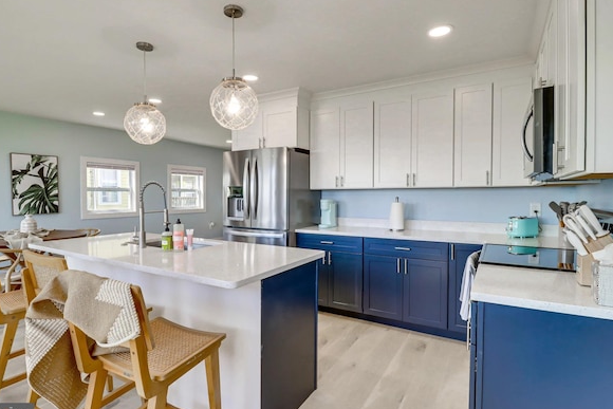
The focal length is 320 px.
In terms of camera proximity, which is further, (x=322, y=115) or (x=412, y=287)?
(x=322, y=115)

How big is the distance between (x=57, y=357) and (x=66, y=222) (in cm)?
459

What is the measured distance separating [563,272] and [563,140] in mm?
676

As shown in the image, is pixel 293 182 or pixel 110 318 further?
pixel 293 182

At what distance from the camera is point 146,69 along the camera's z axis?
3.01 m

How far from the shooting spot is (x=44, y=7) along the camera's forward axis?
198cm

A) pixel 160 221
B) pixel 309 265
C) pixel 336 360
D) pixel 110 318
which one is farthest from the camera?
pixel 160 221

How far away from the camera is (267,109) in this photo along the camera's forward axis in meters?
3.85

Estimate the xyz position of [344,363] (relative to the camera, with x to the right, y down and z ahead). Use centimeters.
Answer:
(28, 120, 247)

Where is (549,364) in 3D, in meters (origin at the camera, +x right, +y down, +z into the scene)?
(0.91, 0.60, 1.24)

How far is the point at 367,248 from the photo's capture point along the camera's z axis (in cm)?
321

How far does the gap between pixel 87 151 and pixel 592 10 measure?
6.19m

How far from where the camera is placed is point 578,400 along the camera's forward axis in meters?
1.20

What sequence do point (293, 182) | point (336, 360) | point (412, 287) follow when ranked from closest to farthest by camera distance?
1. point (336, 360)
2. point (412, 287)
3. point (293, 182)

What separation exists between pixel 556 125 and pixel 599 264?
692 millimetres

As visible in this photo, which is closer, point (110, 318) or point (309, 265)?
point (110, 318)

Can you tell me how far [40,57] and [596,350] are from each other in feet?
13.2

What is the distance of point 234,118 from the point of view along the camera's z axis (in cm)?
215

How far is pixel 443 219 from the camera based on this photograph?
347cm

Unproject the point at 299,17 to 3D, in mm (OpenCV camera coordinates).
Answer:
(-48, -1257, 2161)

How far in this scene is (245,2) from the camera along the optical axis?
1993mm

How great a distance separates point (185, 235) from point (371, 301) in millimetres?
1877

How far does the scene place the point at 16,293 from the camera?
210 cm
